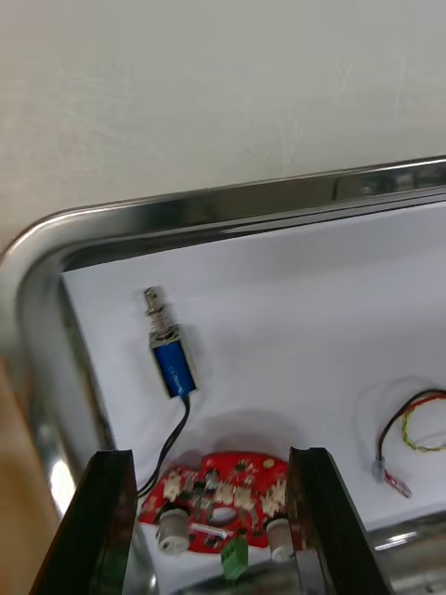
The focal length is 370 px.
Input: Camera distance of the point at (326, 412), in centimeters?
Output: Estimated at 20.1 centimeters.
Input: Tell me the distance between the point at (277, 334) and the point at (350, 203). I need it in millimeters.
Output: My estimate is 73 millimeters.
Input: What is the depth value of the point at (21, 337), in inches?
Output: Looks like 5.3 inches.
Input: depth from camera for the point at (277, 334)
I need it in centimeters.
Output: It's about 18.1 centimeters away.
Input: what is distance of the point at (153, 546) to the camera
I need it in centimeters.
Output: About 21.0 centimeters.
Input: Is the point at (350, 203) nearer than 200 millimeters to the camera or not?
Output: yes
